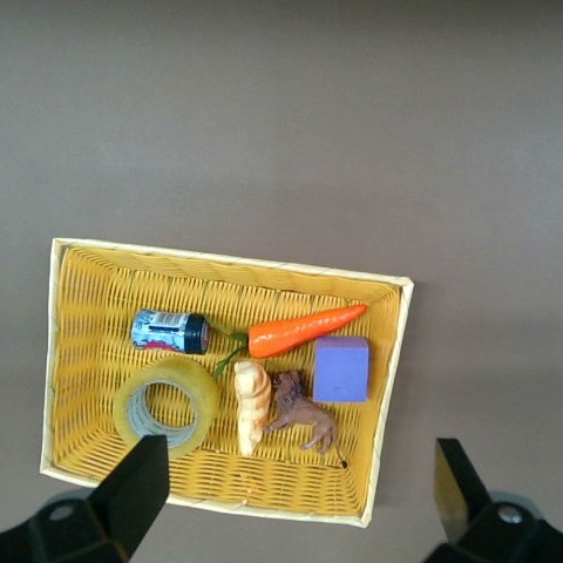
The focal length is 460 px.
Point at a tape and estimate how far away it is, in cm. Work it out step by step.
Pixel: (181, 372)
Edge pixels: (124, 381), (207, 430)
Span in pixels = √((207 − 124)² + (430 − 381)²) = 96 px
True span ≈ 10.9 cm
Depth = focal length × true span / span in pixels = 460 × 10.9 / 96 = 52.2 cm
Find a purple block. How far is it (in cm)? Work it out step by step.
Pixel: (341, 357)
Edge pixels: (314, 369), (367, 369)
Span in pixels = 367 − 314 = 53 px
True span ≈ 5.8 cm
Depth = focal length × true span / span in pixels = 460 × 5.8 / 53 = 50.3 cm
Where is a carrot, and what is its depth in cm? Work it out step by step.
Pixel: (275, 337)
Edge pixels: (248, 344), (357, 317)
Span in pixels = √((357 − 248)² + (344 − 317)²) = 112 px
True span ≈ 13.1 cm
Depth = focal length × true span / span in pixels = 460 × 13.1 / 112 = 53.8 cm
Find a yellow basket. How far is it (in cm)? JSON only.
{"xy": [102, 280], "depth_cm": 54.3}
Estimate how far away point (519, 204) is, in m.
0.545
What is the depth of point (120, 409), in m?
0.518
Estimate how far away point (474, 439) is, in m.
0.579
